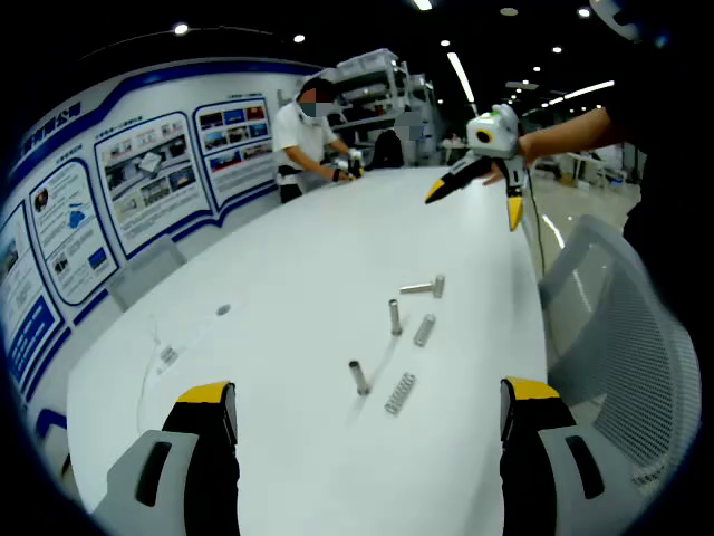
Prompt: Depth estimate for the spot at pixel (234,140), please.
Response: about 74.4 inches

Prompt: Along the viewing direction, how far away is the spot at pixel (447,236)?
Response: about 22.3 inches

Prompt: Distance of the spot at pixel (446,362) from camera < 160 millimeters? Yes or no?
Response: no

